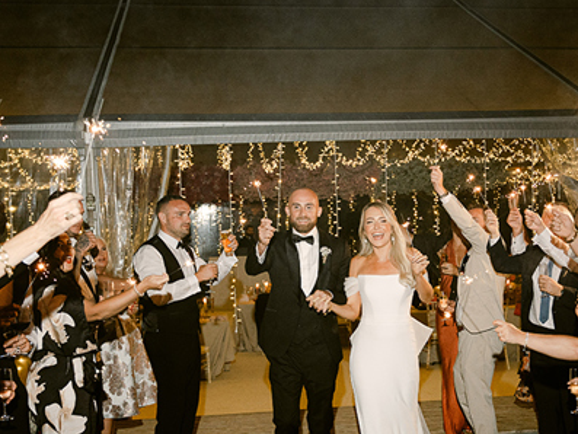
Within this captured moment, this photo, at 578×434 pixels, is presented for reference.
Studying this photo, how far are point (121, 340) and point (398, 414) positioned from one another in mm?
2705

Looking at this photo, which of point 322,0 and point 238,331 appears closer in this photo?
point 322,0

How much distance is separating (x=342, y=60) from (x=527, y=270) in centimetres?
348

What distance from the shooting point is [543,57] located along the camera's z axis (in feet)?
24.5

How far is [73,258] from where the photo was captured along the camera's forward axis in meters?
3.91

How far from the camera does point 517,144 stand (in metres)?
10.8

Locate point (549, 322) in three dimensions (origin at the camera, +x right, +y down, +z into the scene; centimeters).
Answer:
(212, 85, 509)

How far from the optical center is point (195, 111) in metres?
6.38

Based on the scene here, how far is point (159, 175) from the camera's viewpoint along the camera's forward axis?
908 centimetres

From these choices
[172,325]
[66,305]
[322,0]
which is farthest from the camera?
[322,0]

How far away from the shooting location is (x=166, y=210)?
5.49 metres

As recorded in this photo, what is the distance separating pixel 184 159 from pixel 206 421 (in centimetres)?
424

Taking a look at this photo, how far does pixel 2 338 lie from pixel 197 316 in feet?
7.06

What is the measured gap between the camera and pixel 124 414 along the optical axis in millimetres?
5690

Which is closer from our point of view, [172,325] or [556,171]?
[172,325]

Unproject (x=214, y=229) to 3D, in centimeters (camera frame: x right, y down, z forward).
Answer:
(-133, 24, 1211)

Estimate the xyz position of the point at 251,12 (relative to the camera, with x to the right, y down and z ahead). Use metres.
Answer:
(-0.49, -2.74, 9.22)

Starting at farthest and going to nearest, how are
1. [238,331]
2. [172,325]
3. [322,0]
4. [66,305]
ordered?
[238,331] > [322,0] > [172,325] > [66,305]

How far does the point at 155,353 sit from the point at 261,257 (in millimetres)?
1303

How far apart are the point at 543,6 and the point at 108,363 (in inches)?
302

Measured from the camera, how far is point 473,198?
11694mm

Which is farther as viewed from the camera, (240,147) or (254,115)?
(240,147)

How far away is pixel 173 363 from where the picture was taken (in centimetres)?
532
